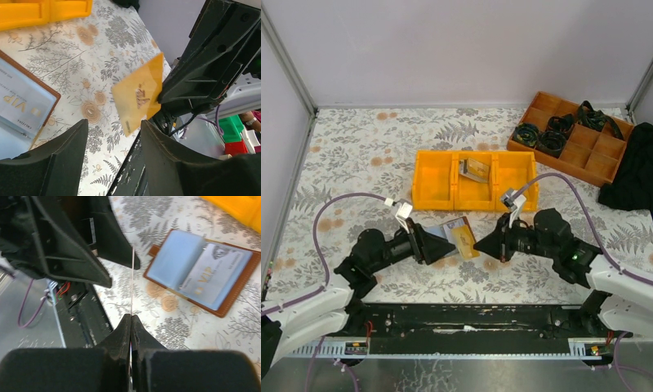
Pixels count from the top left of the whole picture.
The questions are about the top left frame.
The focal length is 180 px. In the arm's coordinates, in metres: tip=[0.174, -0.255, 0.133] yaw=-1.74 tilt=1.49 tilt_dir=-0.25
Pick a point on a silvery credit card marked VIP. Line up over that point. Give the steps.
Silvery credit card marked VIP: at (4, 97)
Going straight down, the gripper lands at: (46, 153)
Error right in the image ≈ -0.069 m
Error up in the image ≈ 0.047 m
Image right, in the arm's axes = (cos(yaw), sin(yaw)) = (cos(-1.74), sin(-1.74)) = (-0.168, -0.986)
Image up, in the arm's axes = (-sin(yaw), cos(yaw)) = (0.986, -0.168)
Move = error right × image right + error up × image up = -0.069 × (-0.168, -0.986) + 0.047 × (0.986, -0.168) = (0.058, 0.060) m
Goal = tip + move = (0.174, -0.255) + (0.058, 0.060) = (0.232, -0.195) m
Length of the move = √(0.058² + 0.060²) = 0.083 m
Lined up before moving (within 0.02 m)? 0.083 ≥ 0.02, so no
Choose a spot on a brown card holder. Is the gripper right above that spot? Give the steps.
Brown card holder: at (51, 91)
Going straight down, the gripper lands at: (46, 153)
Error right in the image ≈ -0.015 m, ignoring height (the point only appears right of the landing spot because of the viewpoint)
Error up in the image ≈ 0.085 m
Image right, in the arm's axes = (cos(yaw), sin(yaw)) = (cos(-1.74), sin(-1.74)) = (-0.168, -0.986)
Image up, in the arm's axes = (-sin(yaw), cos(yaw)) = (0.986, -0.168)
Move = error right × image right + error up × image up = -0.015 × (-0.168, -0.986) + 0.085 × (0.986, -0.168) = (0.086, 0.001) m
Goal = tip + move = (0.174, -0.255) + (0.086, 0.001) = (0.260, -0.254) m
Length of the move = √(0.086² + 0.001²) = 0.086 m
Lined up (within 0.02 m)? 0.086 ≥ 0.02, so no
